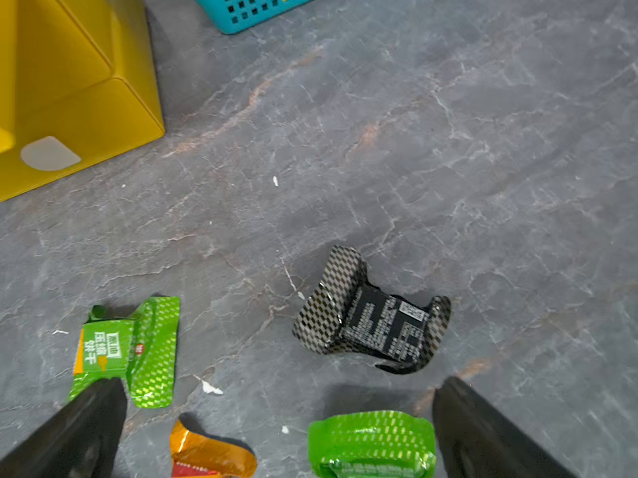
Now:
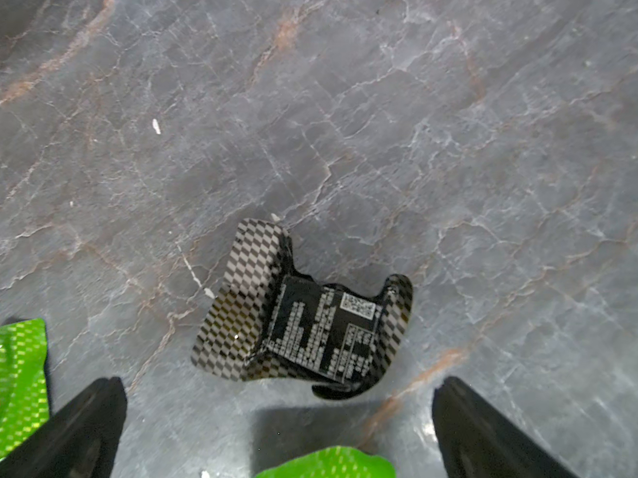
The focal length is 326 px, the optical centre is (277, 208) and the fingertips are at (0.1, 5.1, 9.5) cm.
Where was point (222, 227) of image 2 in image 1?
[315, 251]
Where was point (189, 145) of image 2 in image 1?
[297, 195]
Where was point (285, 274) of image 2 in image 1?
[360, 285]
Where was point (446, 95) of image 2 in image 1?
[478, 186]
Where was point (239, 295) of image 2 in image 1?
[329, 292]
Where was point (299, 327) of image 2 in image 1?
[369, 320]
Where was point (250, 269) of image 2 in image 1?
[338, 276]
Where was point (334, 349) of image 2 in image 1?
[393, 338]
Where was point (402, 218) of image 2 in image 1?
[444, 262]
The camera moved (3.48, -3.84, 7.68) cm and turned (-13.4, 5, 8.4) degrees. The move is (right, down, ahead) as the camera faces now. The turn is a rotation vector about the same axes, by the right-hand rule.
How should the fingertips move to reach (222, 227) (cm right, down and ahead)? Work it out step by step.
In image 1: (315, 251)
Lens distortion: small
With the camera's turn undone = (315, 251) rotated by (13.4, -5, -8.4) degrees = (287, 171)
Parallax in x = 287 - 222 = 65 px
Pixels from centre = 287 - 277 = 10 px
Depth = (focal length · move right - pixels from centre · move ahead) / parallax = (326 · 3.48 - 10 · 7.68) / 65 = (1134.48 - 76.8) / 65 = 1057.68 / 65 = 16.3 cm
Right of the camera = (x - centre x) · depth / focal length = (222 - 277) · 16.3 / 326 = -2.8 cm
Down from the camera = (y - centre y) · depth / focal length = (227 - 208) · 16.3 / 326 = 0.9 cm
Offset = (right, down, depth) - fingertips = (-2.8, 0.9, 16.3) - (0.1, 5.1, 9.5) = (-2.9, -4.2, 6.8) cm
Is that point where the fingertips would close? no
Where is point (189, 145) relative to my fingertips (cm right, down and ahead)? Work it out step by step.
In image 1: (297, 195)
Lens distortion: small
With the camera's turn undone = (297, 195) rotated by (13.4, -5, -8.4) degrees = (261, 116)
Parallax in x = 261 - 189 = 72 px
Pixels from centre = 261 - 277 = -16 px
Depth = (focal length · move right - pixels from centre · move ahead) / parallax = (326 · 3.48 - (-16) · 7.68) / 72 = (1134.48 - (-122.88)) / 72 = 1257.36 / 72 = 17.5 cm
Right of the camera ≈ -4.7 cm
Down from the camera ≈ -3.2 cm
Offset = (right, down, depth) - fingertips = (-4.7, -3.2, 17.5) - (0.1, 5.1, 9.5) = (-4.8, -8.3, 8.0) cm
Is that point where the fingertips would close? no
